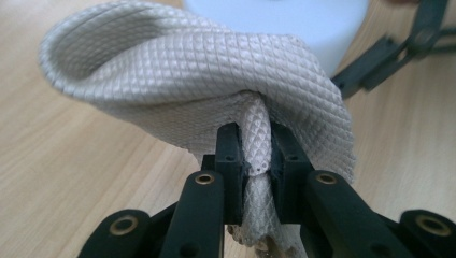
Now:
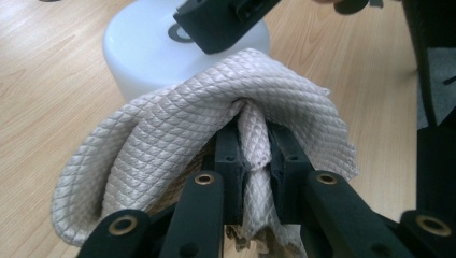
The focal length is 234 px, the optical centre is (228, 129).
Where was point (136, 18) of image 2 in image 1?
out of view
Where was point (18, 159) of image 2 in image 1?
[79, 125]
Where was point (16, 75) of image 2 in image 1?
hidden
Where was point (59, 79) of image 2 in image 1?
hidden
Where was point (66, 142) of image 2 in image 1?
hidden
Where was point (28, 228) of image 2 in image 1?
[99, 189]
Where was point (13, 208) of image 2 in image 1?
[83, 170]
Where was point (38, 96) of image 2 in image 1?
hidden
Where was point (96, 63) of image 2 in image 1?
hidden
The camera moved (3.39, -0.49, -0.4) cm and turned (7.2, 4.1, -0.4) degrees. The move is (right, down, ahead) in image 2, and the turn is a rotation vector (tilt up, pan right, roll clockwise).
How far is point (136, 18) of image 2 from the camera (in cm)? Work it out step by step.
Same point in image 1: out of view, so can't triangulate
Depth: about 11.9 cm
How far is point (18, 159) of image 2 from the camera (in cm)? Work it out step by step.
Same point in image 1: (79, 125)
Lens distortion: small
Corrected for the turn = (79, 125) rotated by (-7.2, -4.1, 0.4) degrees = (53, 154)
Disparity in x = 53 - 18 = 35 px
Pixels from centre = 53 - 228 = -175 px
Depth = (focal length * move right - pixels from centre * move ahead) / disparity = (234 * 3.39 - (-175) * (-0.4)) / 35 = (793.26 - 70) / 35 = 723.26 / 35 = 20.7 cm
